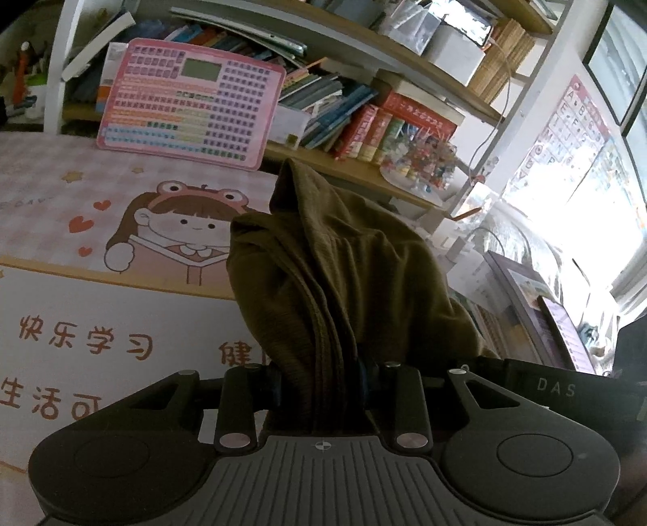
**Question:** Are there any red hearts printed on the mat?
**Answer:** Yes, there are.

**Question:** From the camera, how far is pixel column 260, row 282?
**Answer:** 130 mm

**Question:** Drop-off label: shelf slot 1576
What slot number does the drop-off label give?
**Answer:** The label gives slot number 1576.

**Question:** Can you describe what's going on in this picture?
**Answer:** A black gripper holds a bunched-up olive-brown cloth over a desk with a pink cartoon mat, with shelves of books behind it.

**Question:** How much farther into the scene does the bookshelf at column 364, row 121 lie than the pink keyboard-style learning board at column 190, row 101?
**Answer:** 164 mm

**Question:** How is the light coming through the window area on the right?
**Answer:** Very bright, washed out

